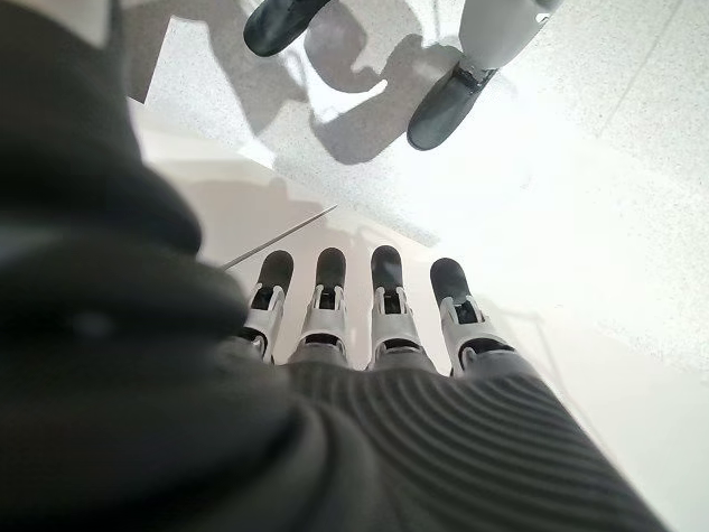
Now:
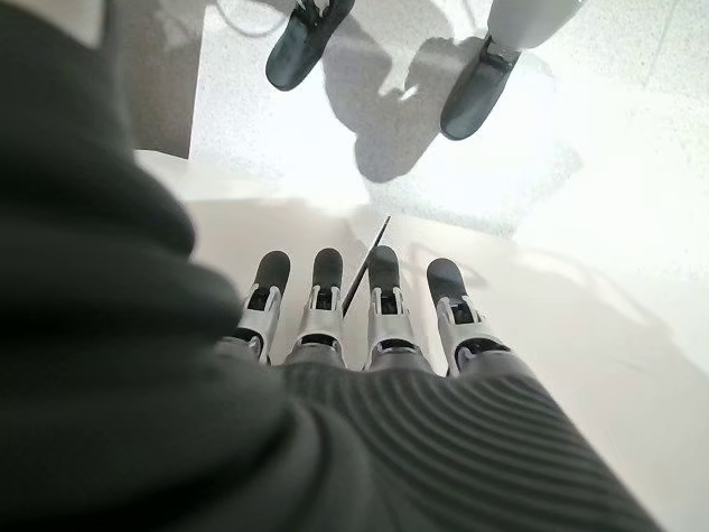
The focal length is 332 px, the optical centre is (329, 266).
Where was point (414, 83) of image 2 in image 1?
[389, 81]
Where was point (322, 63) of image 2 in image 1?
[303, 37]
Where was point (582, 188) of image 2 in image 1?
[522, 221]
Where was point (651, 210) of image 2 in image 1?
[577, 254]
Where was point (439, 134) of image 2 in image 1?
[405, 141]
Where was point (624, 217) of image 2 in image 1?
[552, 256]
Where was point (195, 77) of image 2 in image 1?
[167, 18]
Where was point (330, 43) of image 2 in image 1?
[315, 19]
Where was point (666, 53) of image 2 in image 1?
[625, 109]
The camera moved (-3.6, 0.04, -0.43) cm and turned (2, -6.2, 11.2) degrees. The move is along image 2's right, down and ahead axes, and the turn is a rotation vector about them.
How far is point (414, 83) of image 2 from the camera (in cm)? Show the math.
Same point in image 1: (389, 81)
Lens distortion: small
Without the rotation = (389, 81) rotated by (-2, 6.2, -11.2) degrees = (389, 81)
Shift in x = 389 − 414 = -25 px
Pixels from centre = 389 − 329 = 60 px
Depth = (focal length × move right − pixels from centre × move ahead) / shift = (332 × (-3.6) − 60 × (-0.43)) / (-25) = (-1195.2 − (-25.8)) / (-25) = -1169.4 / (-25) = 46.8 cm
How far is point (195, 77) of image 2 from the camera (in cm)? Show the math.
Same point in image 1: (167, 18)
Lens distortion: small
Without the rotation = (167, 18) rotated by (-2, 6.2, -11.2) degrees = (172, 77)
Shift in x = 172 − 195 = -23 px
Pixels from centre = 172 − 329 = -157 px
Depth = (focal length × move right − pixels from centre × move ahead) / shift = (332 × (-3.6) − (-157) × (-0.43)) / (-23) = (-1195.2 − 67.51) / (-23) = -1262.71 / (-23) = 54.9 cm
